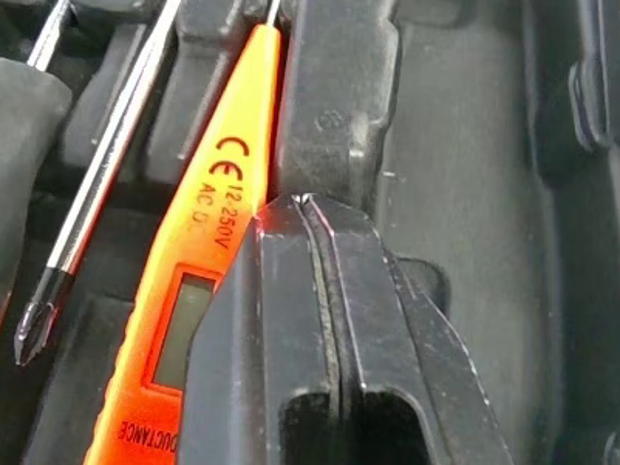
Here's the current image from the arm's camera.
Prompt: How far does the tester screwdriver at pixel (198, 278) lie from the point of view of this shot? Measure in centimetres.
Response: 9.4 centimetres.

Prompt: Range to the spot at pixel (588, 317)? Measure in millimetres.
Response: 104 millimetres.

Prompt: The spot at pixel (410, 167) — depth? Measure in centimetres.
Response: 12.1 centimetres.

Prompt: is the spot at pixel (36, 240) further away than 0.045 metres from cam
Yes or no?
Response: Yes.

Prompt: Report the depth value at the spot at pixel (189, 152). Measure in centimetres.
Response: 10.7 centimetres.

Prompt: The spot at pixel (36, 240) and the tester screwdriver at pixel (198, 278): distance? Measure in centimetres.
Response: 3.5 centimetres.

